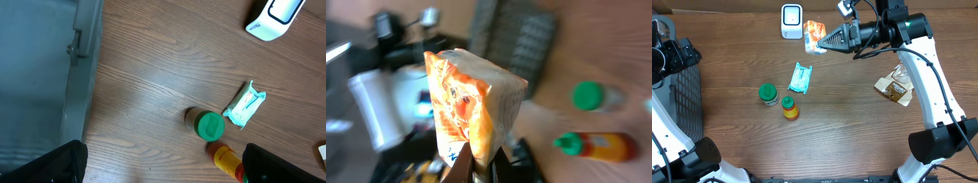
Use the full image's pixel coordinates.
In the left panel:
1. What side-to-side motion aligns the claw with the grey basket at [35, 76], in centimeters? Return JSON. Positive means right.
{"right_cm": -28.0}
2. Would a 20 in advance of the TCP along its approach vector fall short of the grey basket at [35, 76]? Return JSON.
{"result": false}
